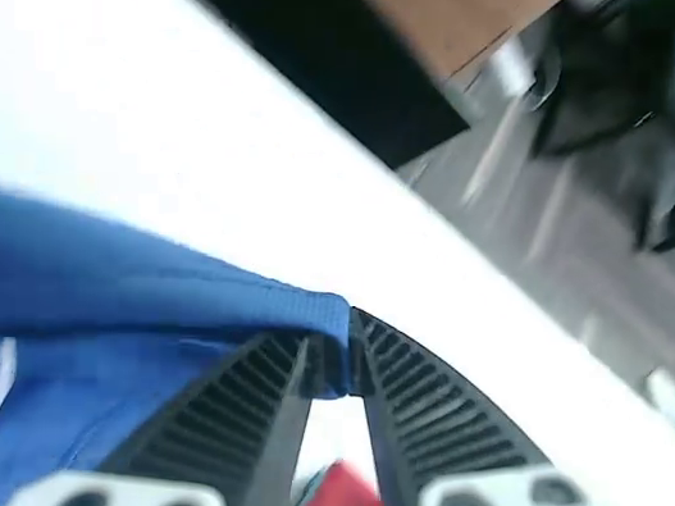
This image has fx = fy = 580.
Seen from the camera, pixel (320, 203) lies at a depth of 343 millimetres.
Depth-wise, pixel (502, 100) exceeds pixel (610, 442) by 1287 millimetres.
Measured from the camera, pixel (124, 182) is 293 millimetres away.
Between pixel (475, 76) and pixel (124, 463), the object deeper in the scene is pixel (475, 76).
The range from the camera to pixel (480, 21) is 1101 millimetres.
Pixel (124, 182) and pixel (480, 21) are 987 millimetres apart.
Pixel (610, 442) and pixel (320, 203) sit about 257 millimetres from each other.
